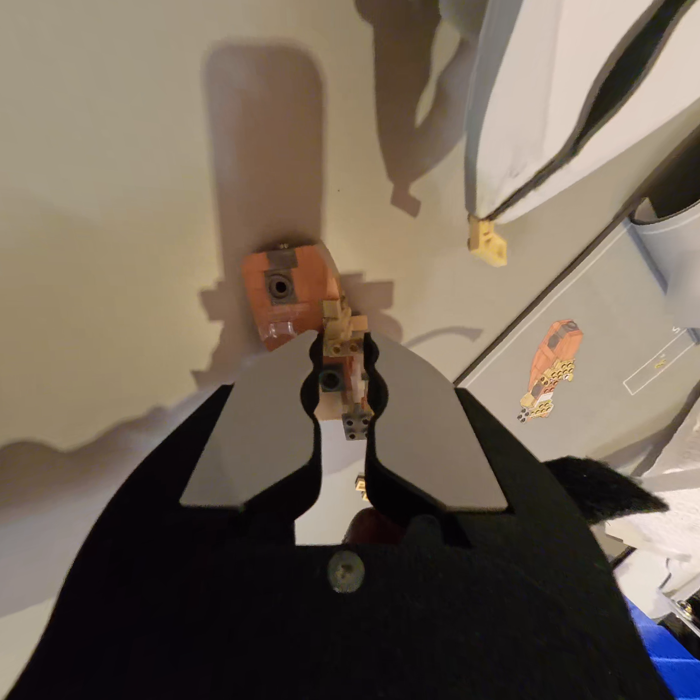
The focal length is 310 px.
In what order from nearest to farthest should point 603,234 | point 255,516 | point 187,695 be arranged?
point 187,695
point 255,516
point 603,234

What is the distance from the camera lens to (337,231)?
158 millimetres

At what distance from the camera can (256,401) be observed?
88 mm

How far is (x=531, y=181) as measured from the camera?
0.078 m

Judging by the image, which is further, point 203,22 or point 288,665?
point 203,22

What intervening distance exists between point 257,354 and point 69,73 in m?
0.132

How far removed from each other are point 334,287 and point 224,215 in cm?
6.2

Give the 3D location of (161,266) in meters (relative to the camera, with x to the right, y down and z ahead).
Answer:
(-0.090, -0.040, 0.147)

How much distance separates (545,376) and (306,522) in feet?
0.639

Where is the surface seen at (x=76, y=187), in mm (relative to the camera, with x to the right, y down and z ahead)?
(-115, -69, 131)

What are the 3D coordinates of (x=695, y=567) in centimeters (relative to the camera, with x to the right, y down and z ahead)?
(37.2, 23.4, 33.9)

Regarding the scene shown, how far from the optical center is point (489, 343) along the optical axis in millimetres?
199

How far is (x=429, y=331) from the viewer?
7.38 inches

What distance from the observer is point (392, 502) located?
0.071 metres

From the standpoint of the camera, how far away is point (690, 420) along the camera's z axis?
0.815 ft

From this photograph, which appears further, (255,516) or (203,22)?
(203,22)

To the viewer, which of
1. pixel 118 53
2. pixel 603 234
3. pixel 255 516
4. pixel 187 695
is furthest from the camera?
pixel 603 234

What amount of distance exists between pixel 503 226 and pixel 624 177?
0.240 ft

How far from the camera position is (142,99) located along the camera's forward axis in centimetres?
12.5

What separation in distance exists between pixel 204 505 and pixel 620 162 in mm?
246

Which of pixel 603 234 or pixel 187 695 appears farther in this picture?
pixel 603 234

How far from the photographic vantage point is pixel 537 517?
0.062 metres
